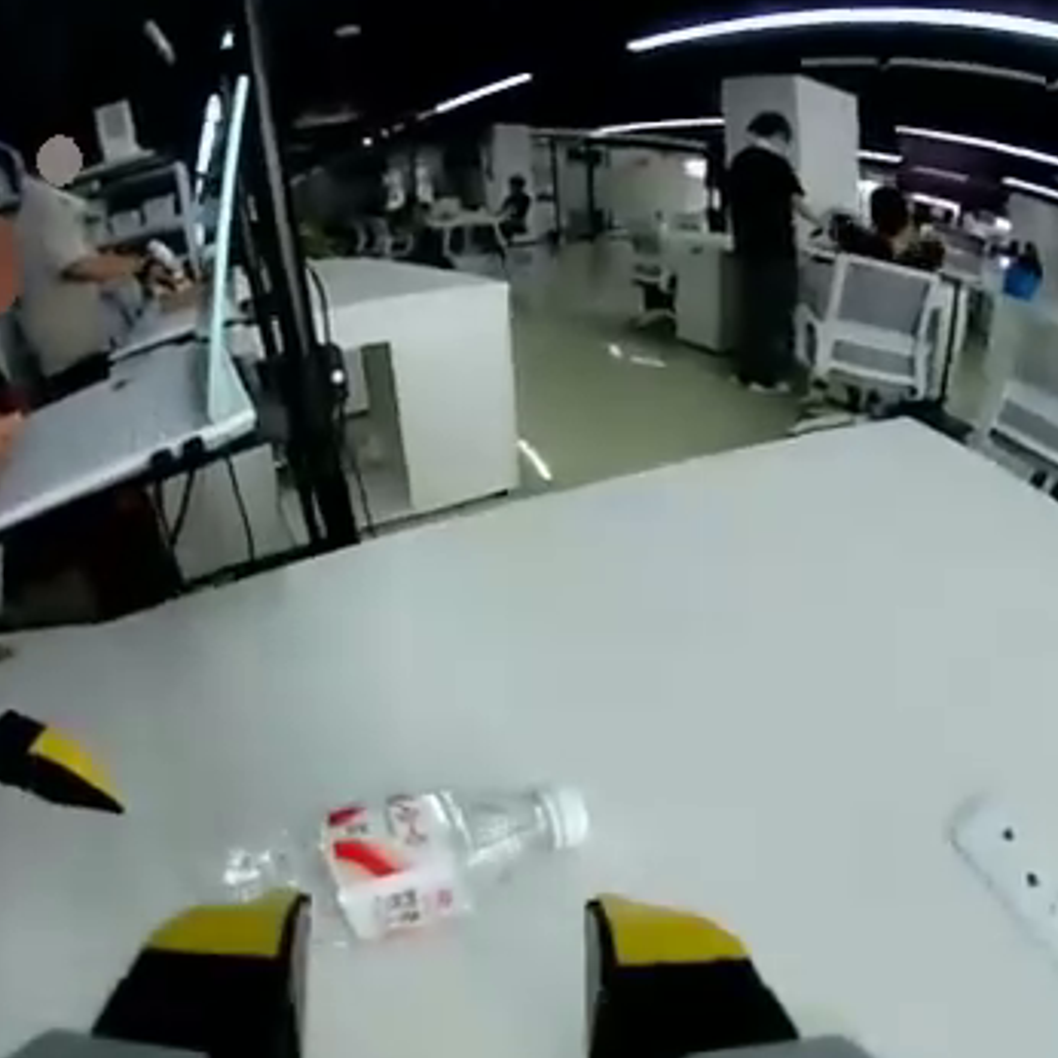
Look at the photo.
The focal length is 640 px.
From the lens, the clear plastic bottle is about twenty-five centimetres away.
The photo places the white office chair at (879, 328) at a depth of one hundred eighty-seven centimetres.
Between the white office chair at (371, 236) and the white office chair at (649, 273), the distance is two hundred forty-two centimetres.
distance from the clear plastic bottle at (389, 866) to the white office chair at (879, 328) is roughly two hundred sixty-eight centimetres
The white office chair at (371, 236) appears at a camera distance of four hundred eighty centimetres.
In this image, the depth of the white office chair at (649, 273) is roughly three hundred eighty-seven centimetres.
